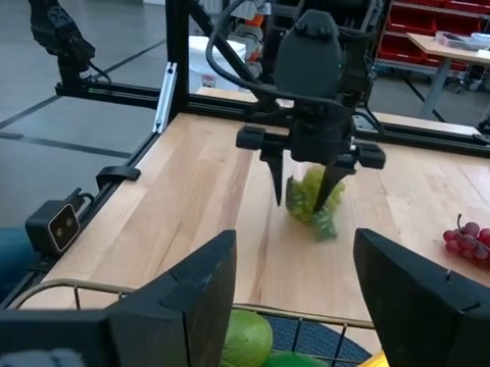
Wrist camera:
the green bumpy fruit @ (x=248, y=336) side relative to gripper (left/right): left
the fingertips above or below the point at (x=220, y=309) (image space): above
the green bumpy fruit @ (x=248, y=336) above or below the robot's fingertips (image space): below
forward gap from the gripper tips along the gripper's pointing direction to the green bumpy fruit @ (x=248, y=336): 36 millimeters
